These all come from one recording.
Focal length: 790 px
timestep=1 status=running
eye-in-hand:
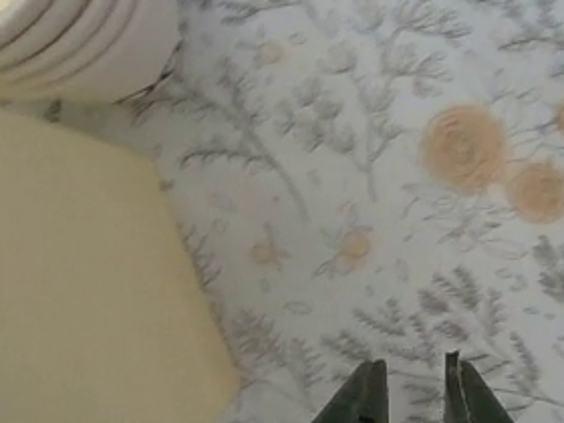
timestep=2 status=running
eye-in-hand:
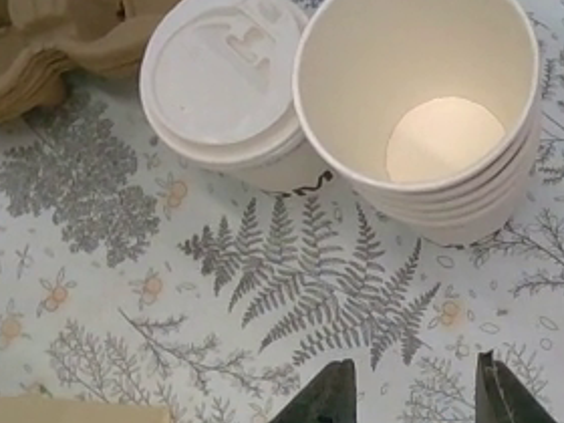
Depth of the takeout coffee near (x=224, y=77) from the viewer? 375 millimeters or so.
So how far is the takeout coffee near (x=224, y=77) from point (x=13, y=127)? The distance is about 227 millimeters.
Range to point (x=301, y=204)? 474 millimeters.
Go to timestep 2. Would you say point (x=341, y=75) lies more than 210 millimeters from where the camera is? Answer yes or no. Yes.
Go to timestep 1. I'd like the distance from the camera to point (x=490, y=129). Close to 355 millimeters.
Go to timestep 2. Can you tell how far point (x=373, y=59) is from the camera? Maybe 334 millimeters.
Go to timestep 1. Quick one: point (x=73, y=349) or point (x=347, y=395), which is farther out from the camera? I'd go with point (x=73, y=349).
